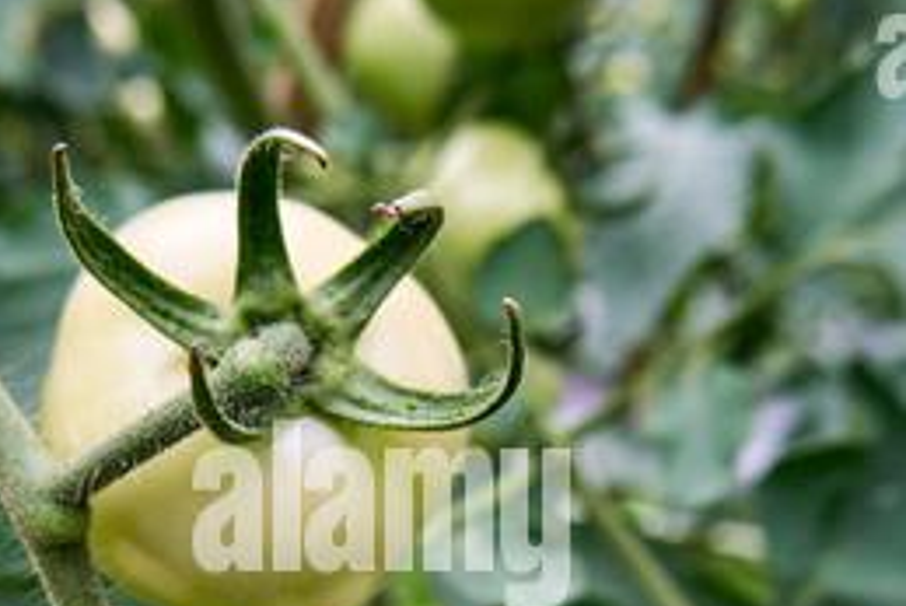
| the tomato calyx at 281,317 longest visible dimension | 5.4 cm |
